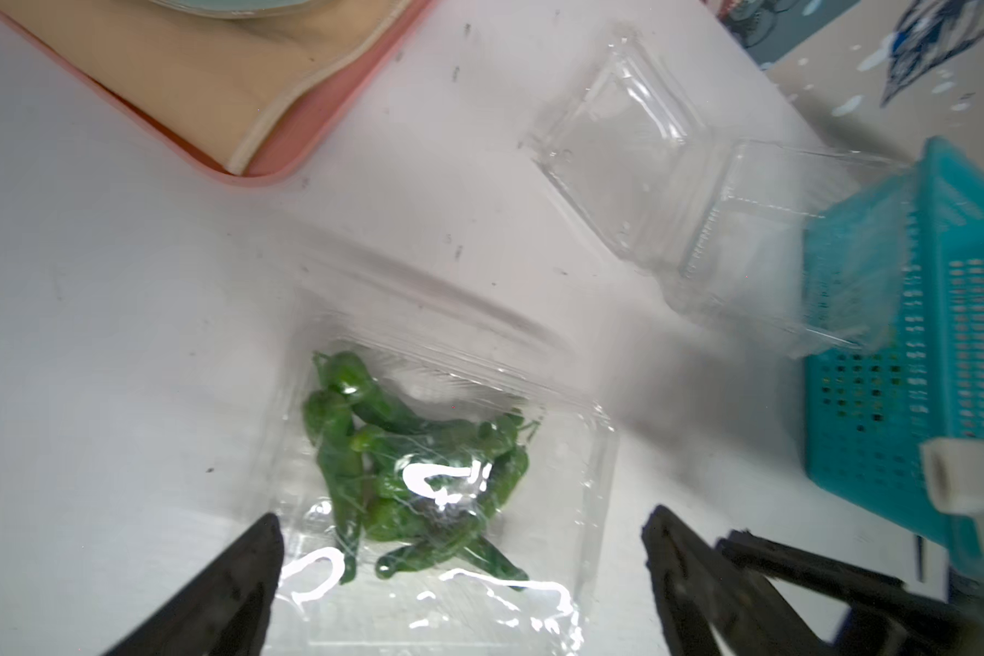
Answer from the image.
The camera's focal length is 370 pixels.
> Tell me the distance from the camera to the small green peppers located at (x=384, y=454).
17.7 centimeters
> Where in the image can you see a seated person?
No seated person in this image
